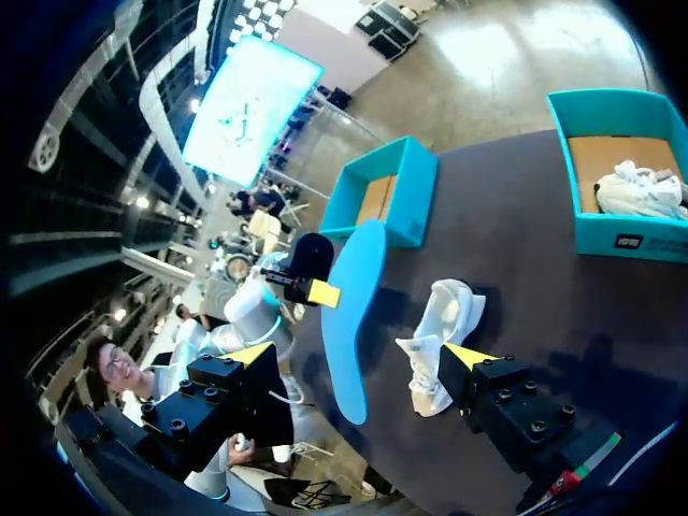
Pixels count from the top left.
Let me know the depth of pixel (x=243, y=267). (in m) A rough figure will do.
approx. 3.04 metres
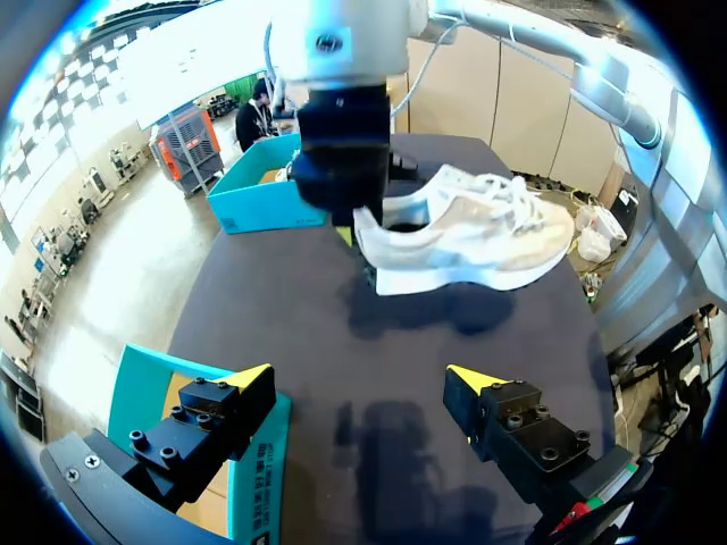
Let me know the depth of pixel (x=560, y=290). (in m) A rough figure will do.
approx. 0.41 metres
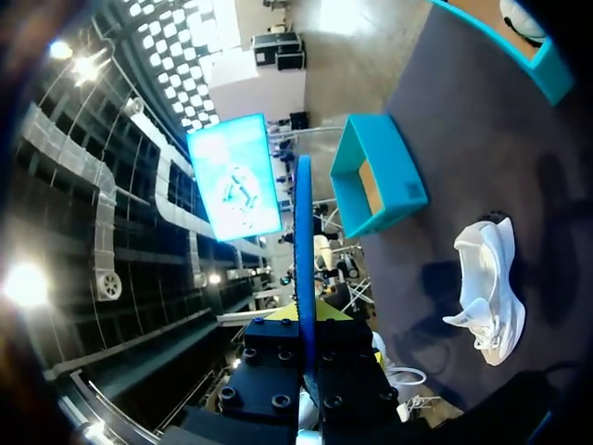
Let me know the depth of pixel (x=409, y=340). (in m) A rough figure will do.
approx. 0.60 metres
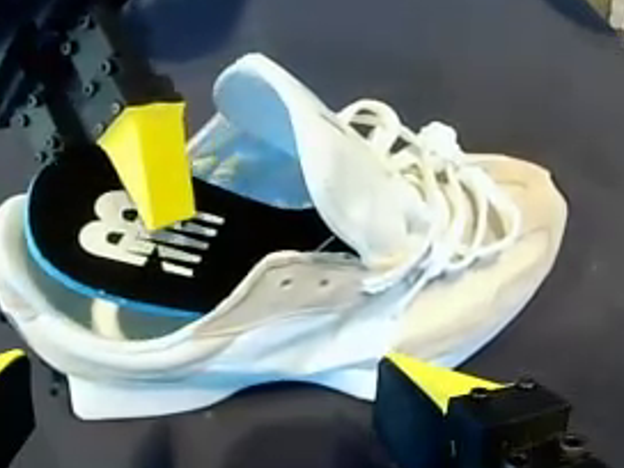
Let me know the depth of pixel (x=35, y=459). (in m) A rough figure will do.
approx. 0.21 metres
